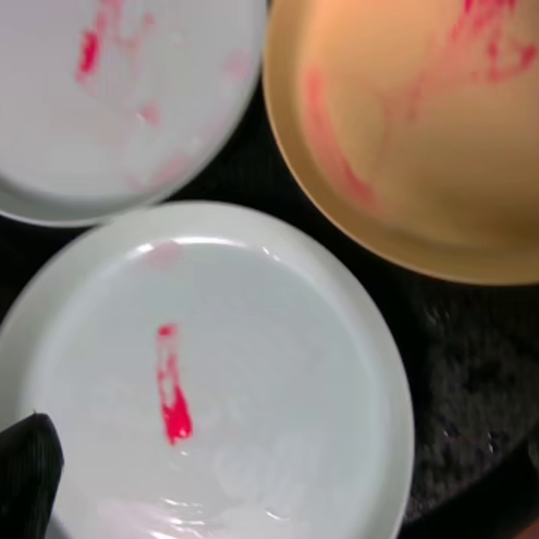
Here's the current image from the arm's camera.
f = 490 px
Give the along-axis distance from the fingertip plane to the black tray at (506, 349).
~9.6 centimeters
Should the TCP slide left or right to align with the yellow plate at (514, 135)?
Right
Looking down the gripper's axis, how far ahead of the tips is the yellow plate?
~13.0 centimeters
Which way is the black tray at (506, 349) from the gripper, left or right?
Right
